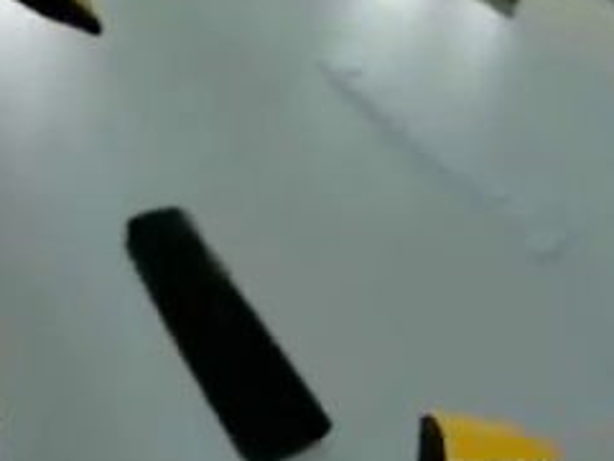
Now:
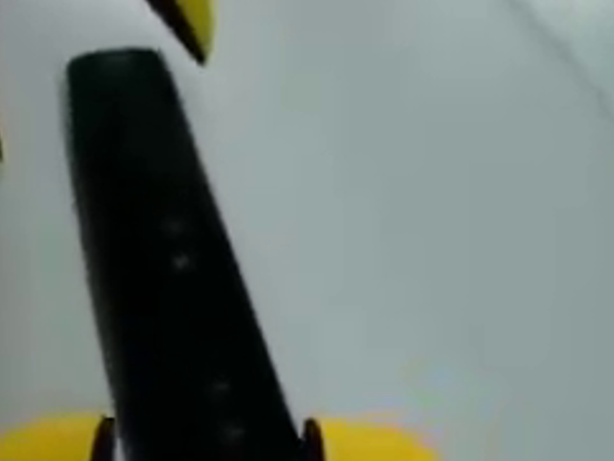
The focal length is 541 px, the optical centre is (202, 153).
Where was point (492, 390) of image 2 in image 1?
[418, 368]
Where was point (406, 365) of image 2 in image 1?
[363, 359]
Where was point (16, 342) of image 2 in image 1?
[137, 377]
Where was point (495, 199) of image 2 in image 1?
[397, 263]
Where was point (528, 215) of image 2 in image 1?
[420, 269]
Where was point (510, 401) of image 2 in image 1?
[430, 372]
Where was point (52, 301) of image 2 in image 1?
[152, 351]
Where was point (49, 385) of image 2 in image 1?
[166, 398]
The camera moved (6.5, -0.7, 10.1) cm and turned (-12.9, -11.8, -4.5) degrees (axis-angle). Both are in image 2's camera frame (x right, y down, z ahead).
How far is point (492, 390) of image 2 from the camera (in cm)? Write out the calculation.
In image 1: (418, 368)
Lens distortion: too large to triangulate
Estimated depth ≈ 13.5 cm
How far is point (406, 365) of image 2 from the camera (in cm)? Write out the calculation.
In image 1: (363, 359)
Lens distortion: too large to triangulate
Estimated depth ≈ 14.0 cm
